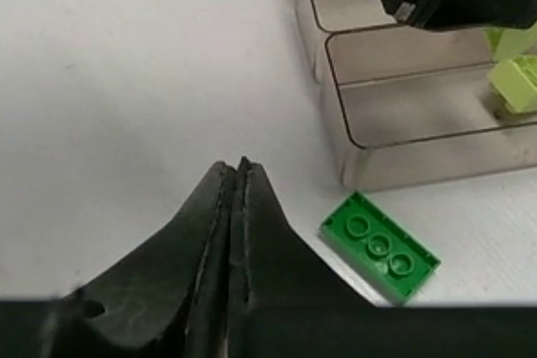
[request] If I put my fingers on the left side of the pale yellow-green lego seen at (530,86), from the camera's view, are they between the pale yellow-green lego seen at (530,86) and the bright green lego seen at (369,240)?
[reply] yes
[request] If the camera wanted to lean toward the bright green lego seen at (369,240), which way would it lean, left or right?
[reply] right
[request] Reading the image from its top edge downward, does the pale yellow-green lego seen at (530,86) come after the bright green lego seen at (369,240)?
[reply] no
